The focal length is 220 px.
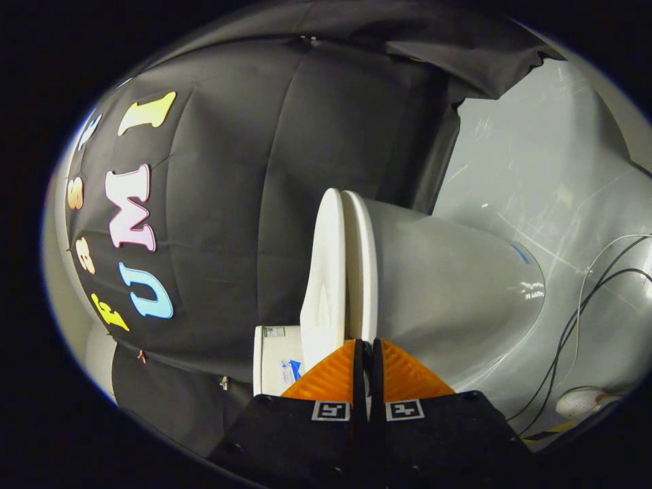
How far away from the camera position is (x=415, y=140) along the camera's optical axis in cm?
65.0

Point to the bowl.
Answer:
[451,285]

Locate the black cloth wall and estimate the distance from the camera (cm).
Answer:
(235, 204), 68.1 cm

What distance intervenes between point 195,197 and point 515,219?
3.068 ft

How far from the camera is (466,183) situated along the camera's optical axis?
55.5 centimetres

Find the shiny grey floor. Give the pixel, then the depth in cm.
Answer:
(526,170), 34.2 cm

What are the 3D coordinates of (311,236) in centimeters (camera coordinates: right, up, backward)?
(-5.1, 3.4, -76.5)

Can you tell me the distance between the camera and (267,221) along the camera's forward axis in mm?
722

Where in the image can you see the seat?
[362,265]

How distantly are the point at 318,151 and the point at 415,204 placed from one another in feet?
1.286

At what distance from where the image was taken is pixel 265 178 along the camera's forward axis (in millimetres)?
658

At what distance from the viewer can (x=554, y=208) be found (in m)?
0.272

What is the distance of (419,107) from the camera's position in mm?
589

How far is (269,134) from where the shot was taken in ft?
1.950

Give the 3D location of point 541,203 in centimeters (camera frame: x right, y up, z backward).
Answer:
(45.8, 11.5, -30.6)

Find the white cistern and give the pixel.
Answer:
(274, 367)

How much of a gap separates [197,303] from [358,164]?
896 millimetres

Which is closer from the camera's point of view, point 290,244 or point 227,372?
point 290,244

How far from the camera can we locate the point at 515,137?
14.09 inches

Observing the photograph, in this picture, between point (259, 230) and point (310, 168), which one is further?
point (259, 230)

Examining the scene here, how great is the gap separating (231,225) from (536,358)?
3.073 ft

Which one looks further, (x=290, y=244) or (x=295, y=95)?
(x=290, y=244)
